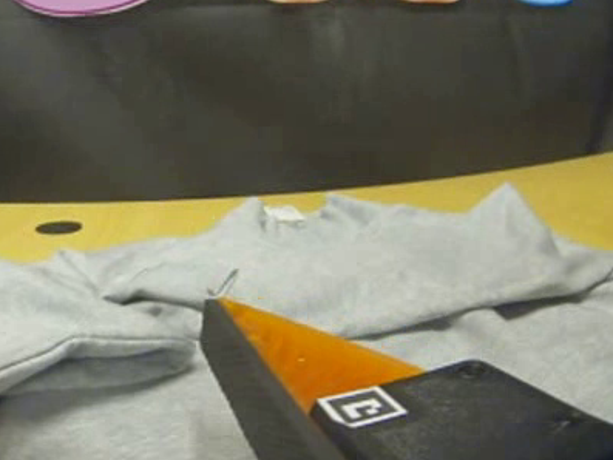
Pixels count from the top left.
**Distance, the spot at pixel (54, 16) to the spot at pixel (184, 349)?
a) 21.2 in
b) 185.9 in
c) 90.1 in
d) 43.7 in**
a

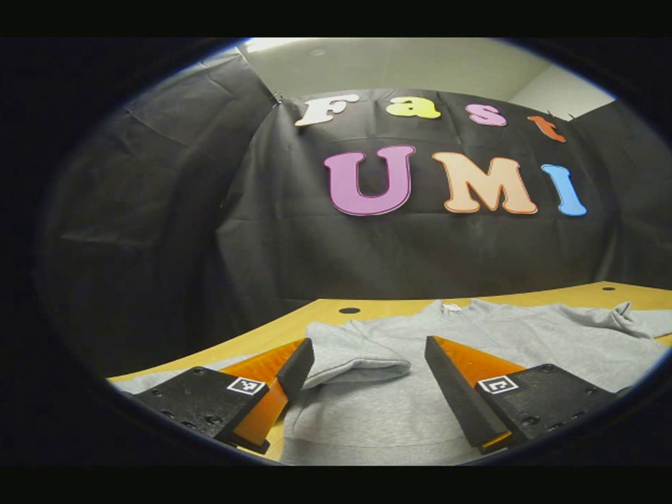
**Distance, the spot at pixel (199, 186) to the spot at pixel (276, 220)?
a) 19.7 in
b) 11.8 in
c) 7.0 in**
b

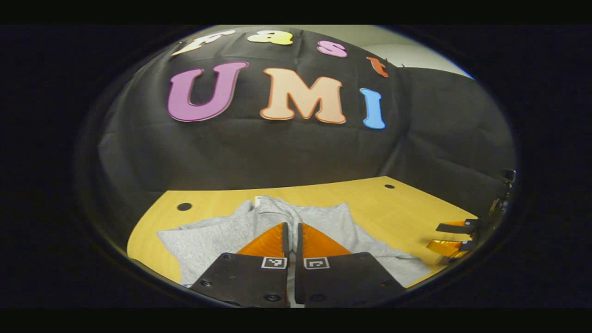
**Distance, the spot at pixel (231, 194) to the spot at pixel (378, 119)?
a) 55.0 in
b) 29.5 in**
b

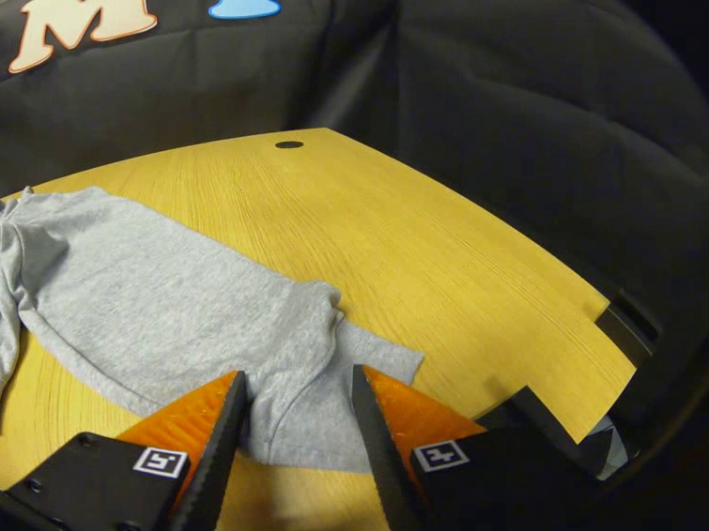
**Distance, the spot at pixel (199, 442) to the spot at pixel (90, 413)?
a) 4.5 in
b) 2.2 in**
a

